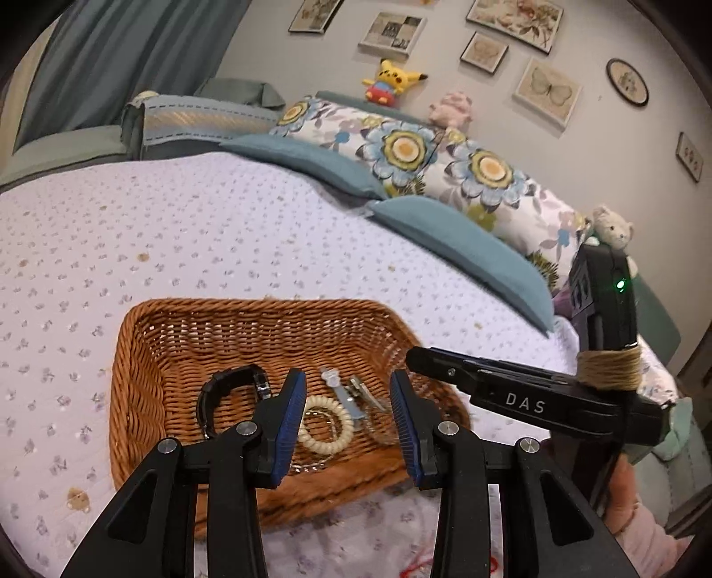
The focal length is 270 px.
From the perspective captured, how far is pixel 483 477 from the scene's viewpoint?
5.6 cm

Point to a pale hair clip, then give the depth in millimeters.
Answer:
(343, 391), 254 millimeters

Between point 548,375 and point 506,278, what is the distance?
61.8 cm

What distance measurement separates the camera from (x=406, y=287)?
55.6 centimetres

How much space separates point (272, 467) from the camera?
0.07 m

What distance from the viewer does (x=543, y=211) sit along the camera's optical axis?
74.1 centimetres

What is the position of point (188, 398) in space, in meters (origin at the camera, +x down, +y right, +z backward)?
(0.081, -0.139, -0.197)

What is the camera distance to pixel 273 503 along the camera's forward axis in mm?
121

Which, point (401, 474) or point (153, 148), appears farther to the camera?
point (153, 148)

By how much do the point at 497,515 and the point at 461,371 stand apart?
0.21 meters

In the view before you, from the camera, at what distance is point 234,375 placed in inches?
7.98

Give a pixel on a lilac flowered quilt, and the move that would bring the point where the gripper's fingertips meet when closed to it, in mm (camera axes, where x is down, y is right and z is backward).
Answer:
(223, 231), offset (-165, -228, -315)

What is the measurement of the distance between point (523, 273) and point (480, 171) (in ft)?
1.32

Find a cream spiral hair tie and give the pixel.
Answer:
[329,427]

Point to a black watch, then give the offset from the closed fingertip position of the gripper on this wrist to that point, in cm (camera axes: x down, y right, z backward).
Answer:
(223, 391), offset (3.6, -10.2, -6.7)

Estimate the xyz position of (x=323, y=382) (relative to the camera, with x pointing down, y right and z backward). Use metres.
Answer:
(0.077, -0.027, -0.264)

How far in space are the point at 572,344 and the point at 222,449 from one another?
2.641 ft

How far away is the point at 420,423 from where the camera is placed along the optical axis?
0.08 m

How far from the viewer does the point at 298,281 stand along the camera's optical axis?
1.359 feet

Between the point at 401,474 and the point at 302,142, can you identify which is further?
the point at 302,142

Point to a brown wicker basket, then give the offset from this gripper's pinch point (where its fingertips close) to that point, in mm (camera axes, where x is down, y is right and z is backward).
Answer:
(178, 338), offset (-3, -158, -87)

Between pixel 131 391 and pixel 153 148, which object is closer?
pixel 131 391
